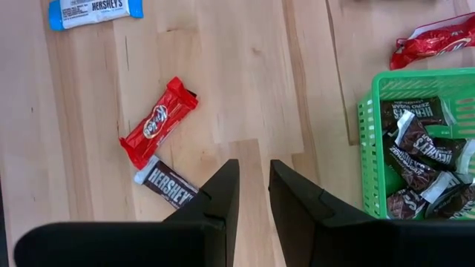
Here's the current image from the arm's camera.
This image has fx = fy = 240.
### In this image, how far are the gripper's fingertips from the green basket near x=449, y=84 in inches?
Approx. 7.6 inches

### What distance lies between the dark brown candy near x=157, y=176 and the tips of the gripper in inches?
Approx. 6.2 inches

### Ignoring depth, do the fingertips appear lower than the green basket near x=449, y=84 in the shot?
Yes

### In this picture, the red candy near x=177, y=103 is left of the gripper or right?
Left

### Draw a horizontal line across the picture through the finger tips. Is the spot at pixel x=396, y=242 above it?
No

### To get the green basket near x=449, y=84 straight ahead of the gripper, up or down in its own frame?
Up

